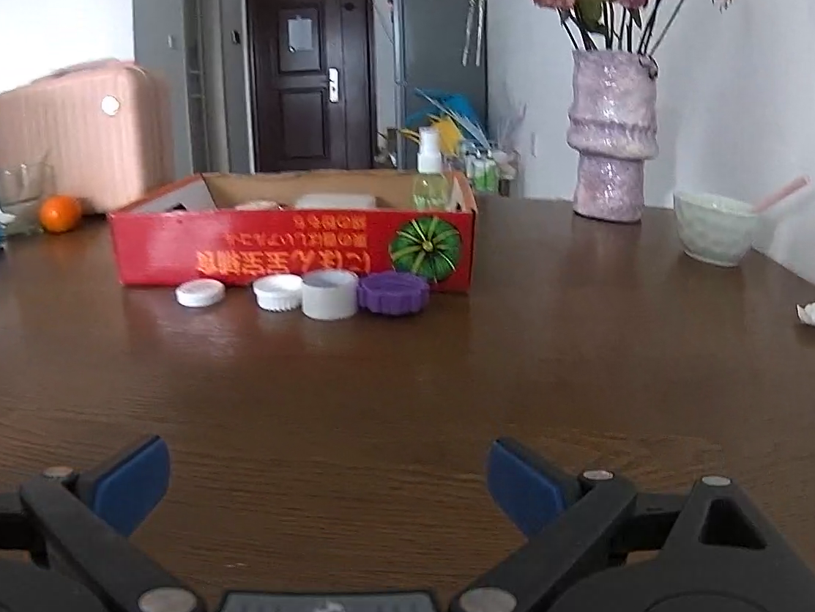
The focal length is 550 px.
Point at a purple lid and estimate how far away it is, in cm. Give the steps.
Location: (394, 292)
Edge pixels: (358, 291), (429, 296)
Span in the image = sqrt((429 - 358)^2 + (296 - 291)^2) = 71 px
Real span ≈ 5.2 cm
Distance = focal length * real span / span in the image = 550 * 5.2 / 71 = 40.3 cm
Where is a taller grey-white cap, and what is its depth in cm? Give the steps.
Location: (330, 294)
Edge pixels: (302, 295), (357, 295)
Span in the image = 357 - 302 = 55 px
Real span ≈ 4.1 cm
Distance = focal length * real span / span in the image = 550 * 4.1 / 55 = 41.0 cm
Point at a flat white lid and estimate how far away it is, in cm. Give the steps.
Location: (200, 294)
Edge pixels: (175, 296), (225, 291)
Span in the image = sqrt((225 - 175)^2 + (296 - 291)^2) = 50 px
Real span ≈ 4.1 cm
Distance = focal length * real span / span in the image = 550 * 4.1 / 50 = 45.1 cm
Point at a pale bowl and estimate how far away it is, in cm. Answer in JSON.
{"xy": [715, 226], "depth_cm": 47.7}
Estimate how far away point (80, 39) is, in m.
2.59
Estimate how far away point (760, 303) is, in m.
0.40
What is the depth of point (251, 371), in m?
0.33
